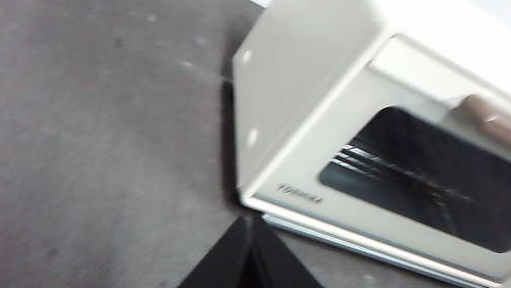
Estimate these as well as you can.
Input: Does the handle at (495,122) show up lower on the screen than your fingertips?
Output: No.
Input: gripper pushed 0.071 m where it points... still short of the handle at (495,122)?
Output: Yes.
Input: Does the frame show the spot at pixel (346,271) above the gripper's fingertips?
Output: No.
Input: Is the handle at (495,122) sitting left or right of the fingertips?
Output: From the hand's current position, the handle at (495,122) is to the right.
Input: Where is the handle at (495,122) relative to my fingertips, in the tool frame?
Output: Measured from the fingertips in the tool frame, the handle at (495,122) lies 0.150 m to the right, 0.033 m down and 0.164 m forward.
